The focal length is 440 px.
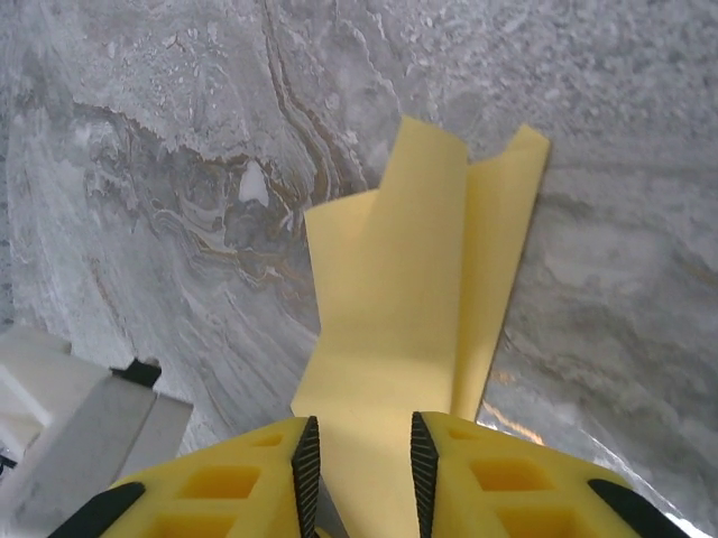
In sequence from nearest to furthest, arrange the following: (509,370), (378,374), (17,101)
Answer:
(509,370), (378,374), (17,101)

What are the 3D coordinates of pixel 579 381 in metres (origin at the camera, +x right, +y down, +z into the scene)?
(0.051, 0.026, 0.101)

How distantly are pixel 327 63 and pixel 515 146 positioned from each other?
0.076 metres

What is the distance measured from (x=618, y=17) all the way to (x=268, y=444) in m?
0.110

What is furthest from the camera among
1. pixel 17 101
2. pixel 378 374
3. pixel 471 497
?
pixel 17 101

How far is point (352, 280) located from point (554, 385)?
67 millimetres

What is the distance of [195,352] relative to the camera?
22.9cm

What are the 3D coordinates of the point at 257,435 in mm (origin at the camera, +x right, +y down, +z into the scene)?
(-19, 30, 80)

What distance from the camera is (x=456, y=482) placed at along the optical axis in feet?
0.205

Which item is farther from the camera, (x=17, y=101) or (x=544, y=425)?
(x=17, y=101)

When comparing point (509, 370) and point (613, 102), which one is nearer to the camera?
point (613, 102)

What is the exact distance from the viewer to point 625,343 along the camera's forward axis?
0.308 ft

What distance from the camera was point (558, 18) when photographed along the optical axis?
98 millimetres

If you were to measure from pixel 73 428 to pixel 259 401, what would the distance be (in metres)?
0.105

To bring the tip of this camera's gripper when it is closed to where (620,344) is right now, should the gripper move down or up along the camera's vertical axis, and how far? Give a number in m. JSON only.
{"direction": "up", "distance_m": 0.019}

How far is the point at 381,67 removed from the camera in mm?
133

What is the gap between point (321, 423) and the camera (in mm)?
159

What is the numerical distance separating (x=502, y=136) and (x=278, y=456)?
0.089 m

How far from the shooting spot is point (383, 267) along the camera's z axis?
133 millimetres

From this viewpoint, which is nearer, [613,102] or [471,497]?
[471,497]

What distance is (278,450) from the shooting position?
0.074m

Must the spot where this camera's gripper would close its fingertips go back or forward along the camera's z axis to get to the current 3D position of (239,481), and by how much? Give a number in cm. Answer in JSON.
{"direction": "back", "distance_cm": 2.2}

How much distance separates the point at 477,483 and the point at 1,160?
2.271 ft

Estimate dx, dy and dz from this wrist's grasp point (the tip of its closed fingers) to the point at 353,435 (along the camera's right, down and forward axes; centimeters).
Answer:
(-0.3, 2.1, 5.5)

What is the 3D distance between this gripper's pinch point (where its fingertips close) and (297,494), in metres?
0.027

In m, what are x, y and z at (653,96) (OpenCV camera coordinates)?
(0.059, -0.035, 0.087)

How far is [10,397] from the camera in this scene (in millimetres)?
98
